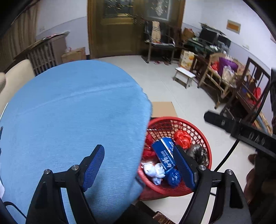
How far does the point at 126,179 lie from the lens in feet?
0.562

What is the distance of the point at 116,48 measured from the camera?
2069mm

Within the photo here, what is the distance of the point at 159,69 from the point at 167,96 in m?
0.840

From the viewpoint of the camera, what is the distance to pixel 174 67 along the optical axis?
1.976 meters

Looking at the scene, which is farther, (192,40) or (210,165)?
(192,40)

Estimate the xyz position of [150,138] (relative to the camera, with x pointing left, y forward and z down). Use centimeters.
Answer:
(-4.1, 32.8, 6.3)

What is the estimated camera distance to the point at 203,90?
1516 mm

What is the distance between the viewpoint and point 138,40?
202.2 centimetres

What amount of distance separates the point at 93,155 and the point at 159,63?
2.328m

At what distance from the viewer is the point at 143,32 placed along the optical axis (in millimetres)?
1857

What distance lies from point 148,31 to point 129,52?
0.733m

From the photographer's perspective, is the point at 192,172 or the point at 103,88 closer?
the point at 192,172

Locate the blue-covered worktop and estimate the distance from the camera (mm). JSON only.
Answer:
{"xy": [69, 112], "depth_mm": 262}

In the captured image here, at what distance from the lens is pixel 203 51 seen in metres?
1.474

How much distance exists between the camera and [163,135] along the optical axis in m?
0.379

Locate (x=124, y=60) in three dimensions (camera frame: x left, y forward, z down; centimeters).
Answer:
(27.5, 202.8, -125.0)

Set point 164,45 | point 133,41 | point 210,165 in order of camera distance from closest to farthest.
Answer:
point 210,165
point 164,45
point 133,41

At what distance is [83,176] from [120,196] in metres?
0.130
